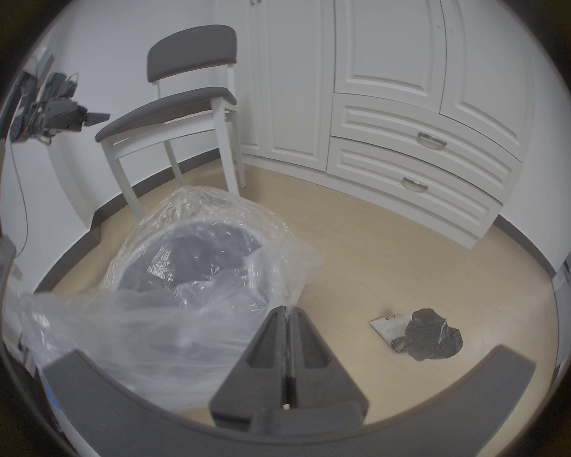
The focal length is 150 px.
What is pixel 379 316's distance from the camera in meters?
0.310

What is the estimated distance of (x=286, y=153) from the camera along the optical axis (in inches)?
31.37

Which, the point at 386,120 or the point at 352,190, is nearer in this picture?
the point at 386,120

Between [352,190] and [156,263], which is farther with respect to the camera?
[352,190]

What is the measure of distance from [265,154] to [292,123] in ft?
0.927

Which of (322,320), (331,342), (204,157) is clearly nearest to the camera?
(331,342)

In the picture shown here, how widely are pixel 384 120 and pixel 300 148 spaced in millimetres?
417

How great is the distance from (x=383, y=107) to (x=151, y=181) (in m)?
1.388

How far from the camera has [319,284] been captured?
0.390 m

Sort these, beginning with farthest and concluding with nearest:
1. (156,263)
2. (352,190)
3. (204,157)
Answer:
(204,157)
(352,190)
(156,263)

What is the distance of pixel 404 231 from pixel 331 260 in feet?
1.193

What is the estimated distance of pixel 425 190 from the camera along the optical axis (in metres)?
0.464

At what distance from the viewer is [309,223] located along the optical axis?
57.1 centimetres

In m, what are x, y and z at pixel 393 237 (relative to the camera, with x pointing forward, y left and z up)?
(0.505, -0.405, -0.032)

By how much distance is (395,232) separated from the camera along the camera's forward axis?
0.522m

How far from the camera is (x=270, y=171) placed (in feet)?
3.088

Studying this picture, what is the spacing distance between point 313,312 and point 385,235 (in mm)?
398

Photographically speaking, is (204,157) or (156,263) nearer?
(156,263)

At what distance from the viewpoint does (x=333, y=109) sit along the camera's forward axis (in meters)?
0.514

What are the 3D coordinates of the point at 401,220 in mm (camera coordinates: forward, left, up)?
(575, -505, 36)

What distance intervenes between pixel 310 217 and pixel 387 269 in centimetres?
33.4

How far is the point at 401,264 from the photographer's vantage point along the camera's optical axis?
1.364ft

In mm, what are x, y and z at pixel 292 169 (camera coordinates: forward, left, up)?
(850, -42, 339)
